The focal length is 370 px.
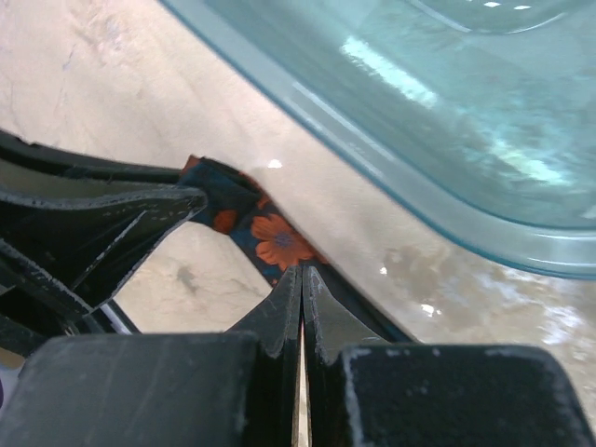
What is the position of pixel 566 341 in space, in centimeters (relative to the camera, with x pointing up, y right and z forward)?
(-5.5, 12.9, 17.9)

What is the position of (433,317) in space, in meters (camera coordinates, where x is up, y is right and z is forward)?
(-0.049, 0.071, 0.204)

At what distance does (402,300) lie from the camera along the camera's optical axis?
0.21m

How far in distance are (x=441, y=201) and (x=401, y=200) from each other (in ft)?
0.07

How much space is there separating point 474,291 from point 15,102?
0.42 m

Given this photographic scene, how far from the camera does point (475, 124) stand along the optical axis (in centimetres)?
18.6

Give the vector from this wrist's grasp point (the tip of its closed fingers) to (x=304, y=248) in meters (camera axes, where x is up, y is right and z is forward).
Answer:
(0.006, 0.001, 0.076)

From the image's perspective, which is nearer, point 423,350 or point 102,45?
point 423,350

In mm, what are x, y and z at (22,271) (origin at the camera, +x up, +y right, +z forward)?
(-15, -101, 129)

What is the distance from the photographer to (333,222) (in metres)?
0.22

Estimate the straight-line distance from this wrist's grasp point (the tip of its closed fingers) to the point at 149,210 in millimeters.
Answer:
82

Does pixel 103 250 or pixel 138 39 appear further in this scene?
pixel 138 39

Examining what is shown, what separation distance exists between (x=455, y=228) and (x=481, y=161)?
0.04 metres

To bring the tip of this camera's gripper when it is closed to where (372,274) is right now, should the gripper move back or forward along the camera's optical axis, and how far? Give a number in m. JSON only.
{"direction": "forward", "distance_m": 0.066}

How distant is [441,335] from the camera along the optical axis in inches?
7.97

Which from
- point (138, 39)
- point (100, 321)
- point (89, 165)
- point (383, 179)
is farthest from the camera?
point (100, 321)

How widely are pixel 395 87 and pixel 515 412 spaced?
0.20 m

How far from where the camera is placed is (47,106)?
32.1 cm

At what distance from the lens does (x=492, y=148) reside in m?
0.18

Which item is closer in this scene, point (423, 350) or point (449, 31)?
point (423, 350)

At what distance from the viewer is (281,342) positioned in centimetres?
7.3

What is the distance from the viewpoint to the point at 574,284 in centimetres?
17.5

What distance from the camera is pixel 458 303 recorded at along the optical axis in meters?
0.20

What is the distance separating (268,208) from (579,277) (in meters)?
0.17

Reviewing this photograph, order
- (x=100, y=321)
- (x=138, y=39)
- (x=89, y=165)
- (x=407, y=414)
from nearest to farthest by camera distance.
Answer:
1. (x=407, y=414)
2. (x=89, y=165)
3. (x=138, y=39)
4. (x=100, y=321)

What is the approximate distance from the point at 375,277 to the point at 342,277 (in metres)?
0.02

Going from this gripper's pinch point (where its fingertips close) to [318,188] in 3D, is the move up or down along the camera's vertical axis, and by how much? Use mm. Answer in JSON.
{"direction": "up", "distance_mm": 43}
